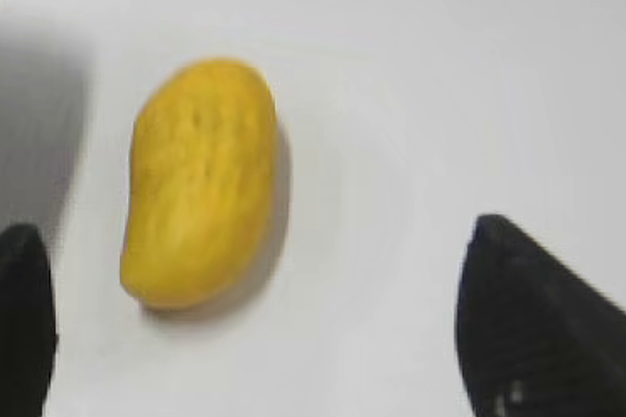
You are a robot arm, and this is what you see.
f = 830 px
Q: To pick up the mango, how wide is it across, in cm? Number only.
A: 5.8
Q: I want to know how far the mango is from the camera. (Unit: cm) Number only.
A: 31.5
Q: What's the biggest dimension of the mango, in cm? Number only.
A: 10.6
